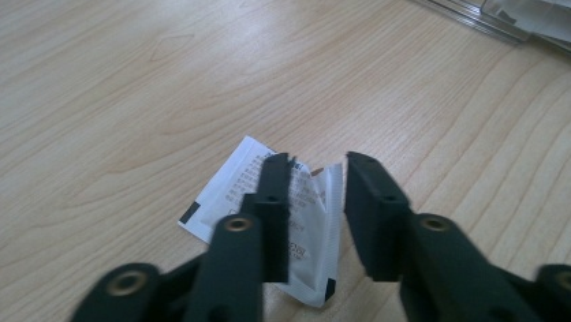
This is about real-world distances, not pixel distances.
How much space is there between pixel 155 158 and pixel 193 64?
63mm

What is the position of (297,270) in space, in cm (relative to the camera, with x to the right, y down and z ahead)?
(0.4, 3.9, 10.5)

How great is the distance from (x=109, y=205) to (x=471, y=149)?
0.163 metres

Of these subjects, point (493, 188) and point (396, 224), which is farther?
point (493, 188)

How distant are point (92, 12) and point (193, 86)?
4.25 inches

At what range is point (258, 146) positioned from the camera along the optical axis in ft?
0.447

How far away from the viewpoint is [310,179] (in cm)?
9.5

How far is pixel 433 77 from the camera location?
156mm

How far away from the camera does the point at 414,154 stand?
13.4cm

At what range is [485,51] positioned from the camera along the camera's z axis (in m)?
0.163

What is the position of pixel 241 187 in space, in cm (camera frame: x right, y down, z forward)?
(-1.9, 1.1, 12.7)

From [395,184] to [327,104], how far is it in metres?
0.079

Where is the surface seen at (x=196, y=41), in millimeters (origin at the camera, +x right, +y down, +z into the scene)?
(-54, -73, 179)

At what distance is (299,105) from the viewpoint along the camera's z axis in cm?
15.1

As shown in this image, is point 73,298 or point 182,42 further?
point 182,42

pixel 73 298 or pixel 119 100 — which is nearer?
pixel 73 298

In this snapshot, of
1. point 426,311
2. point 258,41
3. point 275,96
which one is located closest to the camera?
point 426,311

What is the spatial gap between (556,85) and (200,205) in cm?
18.4

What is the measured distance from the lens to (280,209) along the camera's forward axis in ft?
0.242

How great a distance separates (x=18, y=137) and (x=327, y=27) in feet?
0.584

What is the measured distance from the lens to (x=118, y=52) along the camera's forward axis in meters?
0.178

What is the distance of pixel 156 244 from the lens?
0.119 m

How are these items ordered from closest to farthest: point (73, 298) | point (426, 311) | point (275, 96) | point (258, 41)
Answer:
point (426, 311), point (73, 298), point (275, 96), point (258, 41)
